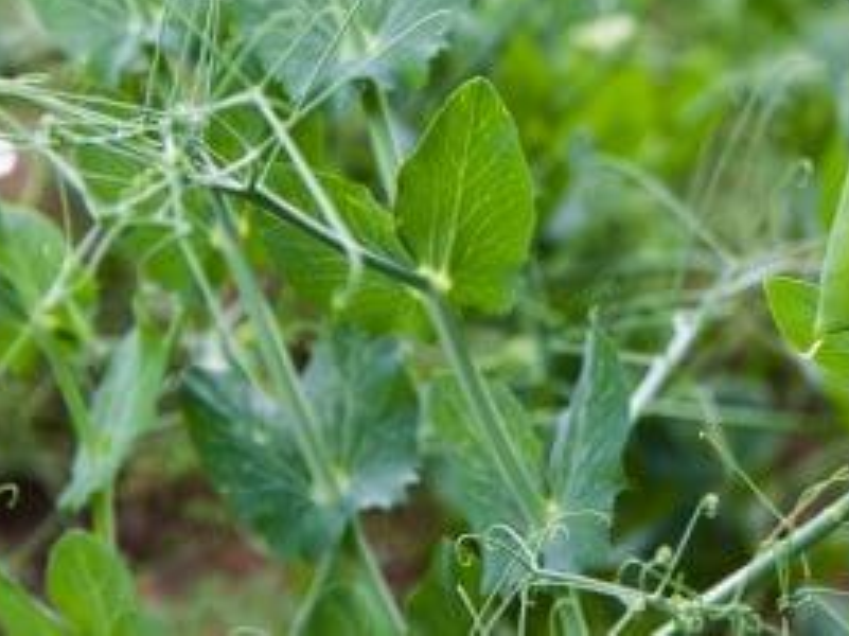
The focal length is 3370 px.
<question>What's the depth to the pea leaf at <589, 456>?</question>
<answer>Looks like 69.9 centimeters.</answer>
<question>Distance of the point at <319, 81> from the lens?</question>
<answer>73.3 centimeters.</answer>
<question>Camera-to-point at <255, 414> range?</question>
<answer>I'd say 75.4 centimeters.</answer>
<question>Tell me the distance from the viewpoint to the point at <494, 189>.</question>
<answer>69.3 centimeters, roughly.</answer>
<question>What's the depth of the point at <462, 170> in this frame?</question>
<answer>I'd estimate 69.2 centimeters.</answer>
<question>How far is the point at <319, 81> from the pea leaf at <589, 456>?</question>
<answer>They're about 10.2 centimeters apart.</answer>
